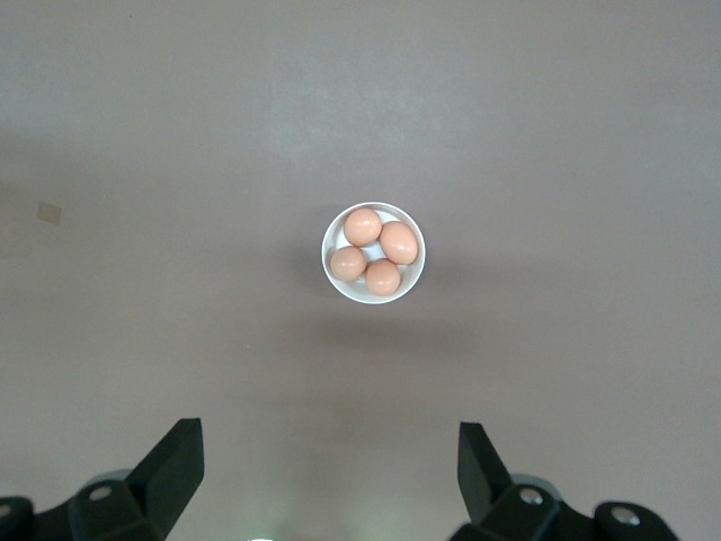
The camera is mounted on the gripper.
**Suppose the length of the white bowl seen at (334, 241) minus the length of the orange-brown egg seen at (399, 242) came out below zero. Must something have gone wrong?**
yes

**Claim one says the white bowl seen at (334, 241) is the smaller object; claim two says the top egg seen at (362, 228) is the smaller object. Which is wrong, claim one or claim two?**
claim one

